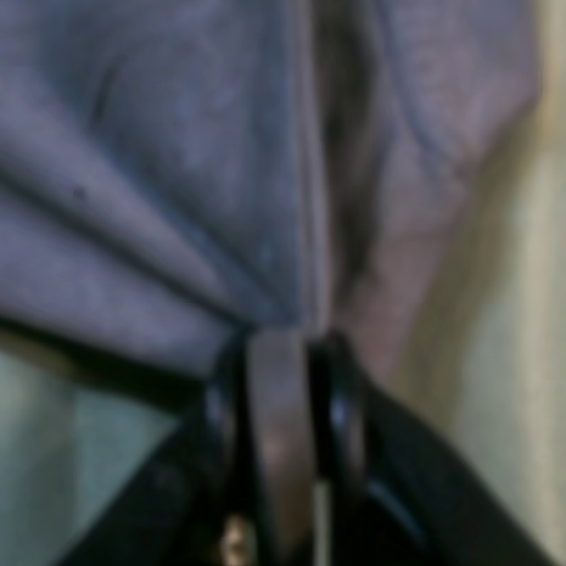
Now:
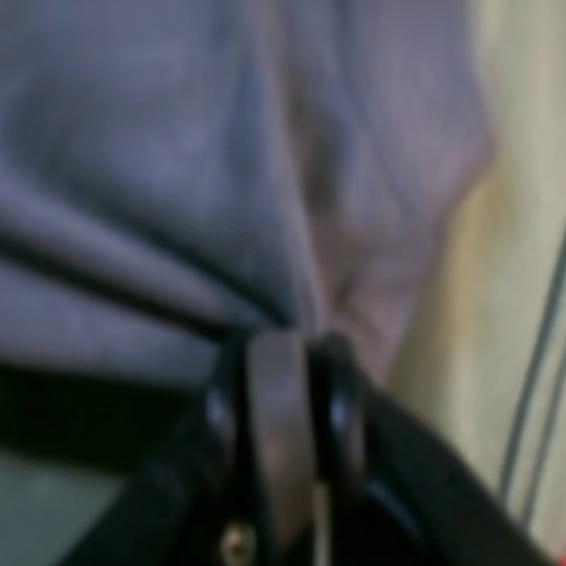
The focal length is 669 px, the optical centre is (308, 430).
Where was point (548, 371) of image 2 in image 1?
out of view
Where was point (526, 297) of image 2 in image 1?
out of view
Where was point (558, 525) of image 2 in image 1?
out of view
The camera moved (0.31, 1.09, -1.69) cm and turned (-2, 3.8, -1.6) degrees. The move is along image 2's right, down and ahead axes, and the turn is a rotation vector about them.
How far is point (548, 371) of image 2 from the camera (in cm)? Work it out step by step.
In image 1: out of view, so can't triangulate
Depth by eye ~ 15.6 cm
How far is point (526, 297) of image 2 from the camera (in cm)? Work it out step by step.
In image 1: out of view, so can't triangulate
Depth by eye ~ 15.4 cm
